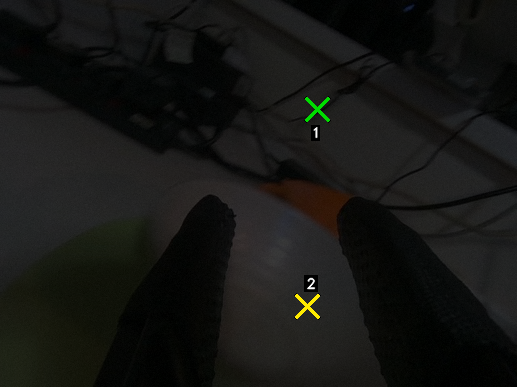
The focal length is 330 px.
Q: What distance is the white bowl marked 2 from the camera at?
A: Looks like 220 mm.
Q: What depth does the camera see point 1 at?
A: Somewhere near 579 mm.
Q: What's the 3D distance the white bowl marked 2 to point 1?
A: Approximately 430 mm.
